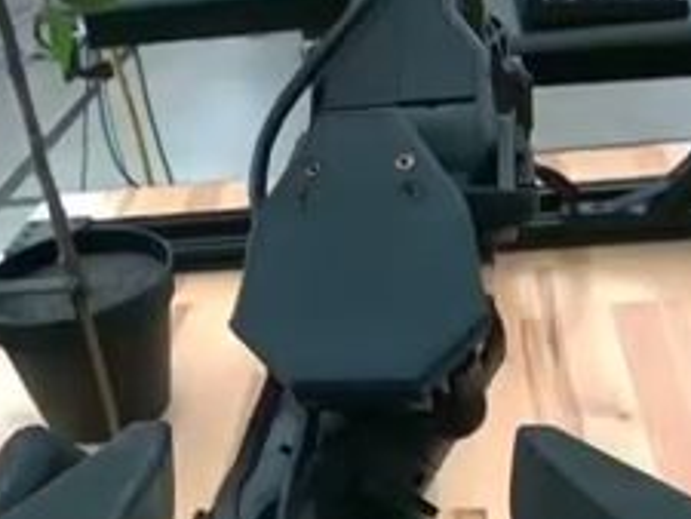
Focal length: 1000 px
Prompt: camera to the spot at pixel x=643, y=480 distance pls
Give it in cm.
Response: about 9.1 cm

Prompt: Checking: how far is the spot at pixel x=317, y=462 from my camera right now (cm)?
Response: about 26.8 cm

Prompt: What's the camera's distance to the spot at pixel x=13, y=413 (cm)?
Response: about 69.1 cm

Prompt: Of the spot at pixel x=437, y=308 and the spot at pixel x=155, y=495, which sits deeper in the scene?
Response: the spot at pixel x=437, y=308

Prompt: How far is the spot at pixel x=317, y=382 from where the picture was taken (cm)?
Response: about 24.4 cm

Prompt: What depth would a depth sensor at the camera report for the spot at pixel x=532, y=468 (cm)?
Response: about 10.0 cm

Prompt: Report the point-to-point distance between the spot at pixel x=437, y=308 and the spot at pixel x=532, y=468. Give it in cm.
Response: about 14.7 cm

